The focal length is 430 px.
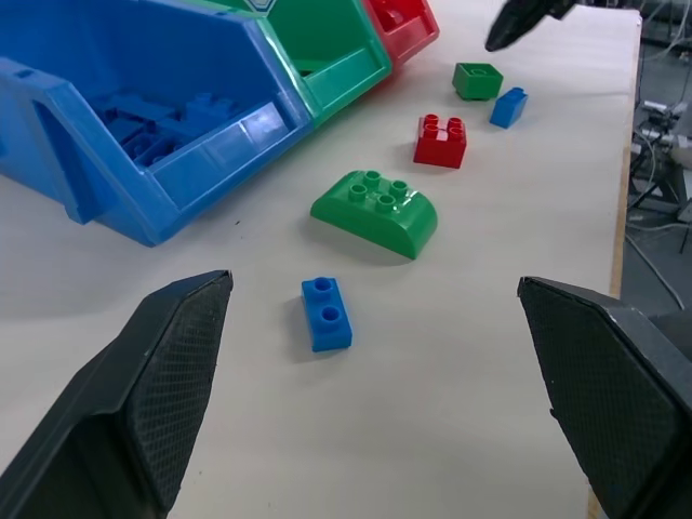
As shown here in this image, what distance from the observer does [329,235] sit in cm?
24.1

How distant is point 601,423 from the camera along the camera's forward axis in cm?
7.1

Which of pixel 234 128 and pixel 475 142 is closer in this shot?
pixel 234 128

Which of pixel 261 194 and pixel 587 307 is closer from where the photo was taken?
pixel 587 307

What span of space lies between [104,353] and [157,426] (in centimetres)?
1.4

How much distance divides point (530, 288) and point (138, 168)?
0.17 meters

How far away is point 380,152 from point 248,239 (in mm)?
127

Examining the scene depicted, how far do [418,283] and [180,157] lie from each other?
0.13m

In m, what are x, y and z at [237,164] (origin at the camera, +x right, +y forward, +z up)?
(-0.056, 0.222, 0.050)

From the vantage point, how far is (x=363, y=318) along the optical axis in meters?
0.20

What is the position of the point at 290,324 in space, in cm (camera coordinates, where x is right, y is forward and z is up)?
(-2.5, 19.5, -2.9)

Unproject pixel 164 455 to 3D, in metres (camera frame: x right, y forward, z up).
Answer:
(-0.028, 0.066, -0.031)

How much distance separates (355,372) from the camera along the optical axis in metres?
0.18

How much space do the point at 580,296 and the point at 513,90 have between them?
319mm

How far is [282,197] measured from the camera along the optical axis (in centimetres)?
26.4

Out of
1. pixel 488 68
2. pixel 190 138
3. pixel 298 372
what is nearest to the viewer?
pixel 298 372

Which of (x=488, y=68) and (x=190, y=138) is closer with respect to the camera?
(x=190, y=138)

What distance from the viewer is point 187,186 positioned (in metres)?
0.20

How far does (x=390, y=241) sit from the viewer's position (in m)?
0.23

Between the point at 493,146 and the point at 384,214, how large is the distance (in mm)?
155

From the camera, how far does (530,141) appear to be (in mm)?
338

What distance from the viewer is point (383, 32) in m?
0.34

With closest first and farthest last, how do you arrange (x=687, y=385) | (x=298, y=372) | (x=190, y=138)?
(x=687, y=385) → (x=298, y=372) → (x=190, y=138)
